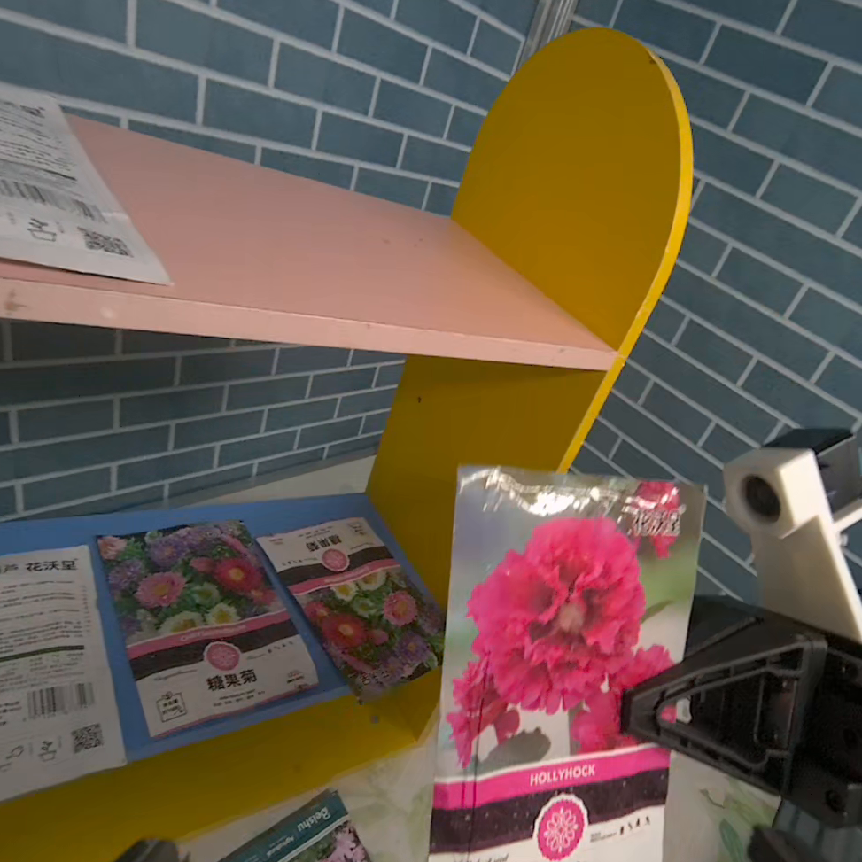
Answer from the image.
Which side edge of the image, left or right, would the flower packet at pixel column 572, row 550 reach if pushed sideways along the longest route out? left
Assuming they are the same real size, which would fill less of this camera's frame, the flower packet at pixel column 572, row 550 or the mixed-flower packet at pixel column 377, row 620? the mixed-flower packet
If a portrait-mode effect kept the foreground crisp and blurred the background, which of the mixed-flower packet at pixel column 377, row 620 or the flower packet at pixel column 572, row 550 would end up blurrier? the mixed-flower packet
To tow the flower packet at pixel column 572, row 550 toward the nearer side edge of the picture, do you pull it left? no
